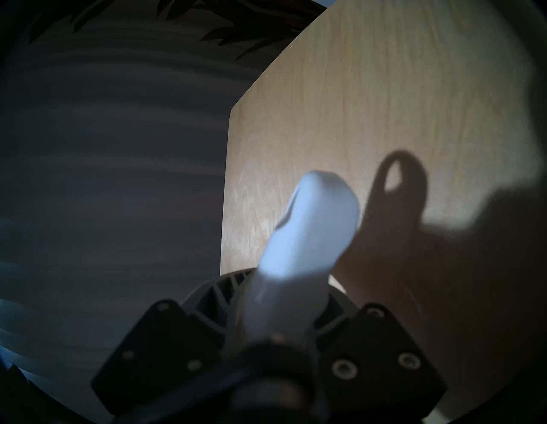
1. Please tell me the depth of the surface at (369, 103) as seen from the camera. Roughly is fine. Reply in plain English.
Maybe 0.10 meters.
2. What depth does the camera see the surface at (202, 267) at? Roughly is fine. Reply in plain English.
It's roughly 1.05 meters from the lens.
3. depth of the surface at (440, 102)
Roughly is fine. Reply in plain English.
The surface at (440, 102) sits about 0.06 meters away.
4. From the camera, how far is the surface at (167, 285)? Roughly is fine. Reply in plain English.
The depth is 1.00 meters.
